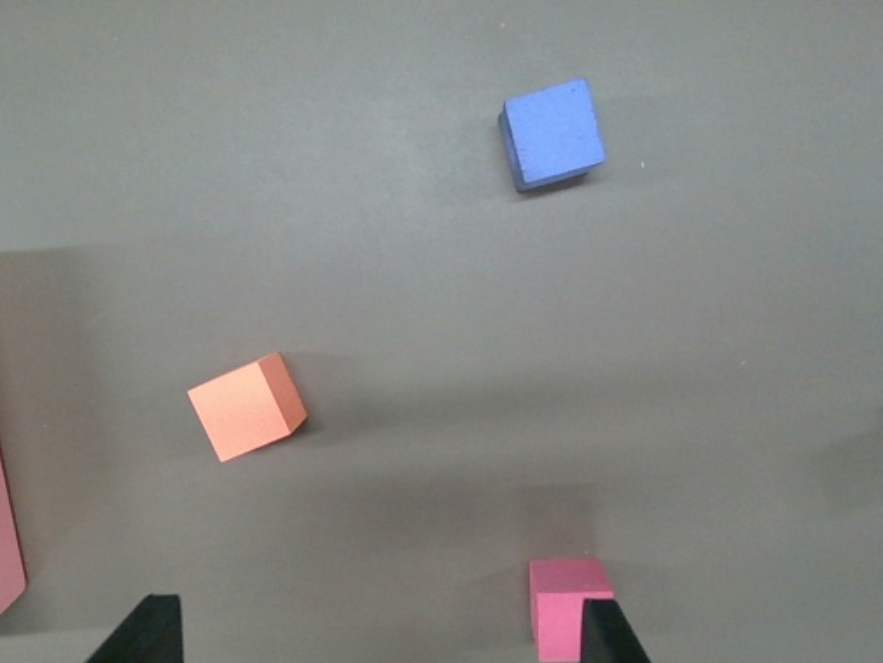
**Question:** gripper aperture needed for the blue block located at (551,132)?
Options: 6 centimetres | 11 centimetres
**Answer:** 6 centimetres

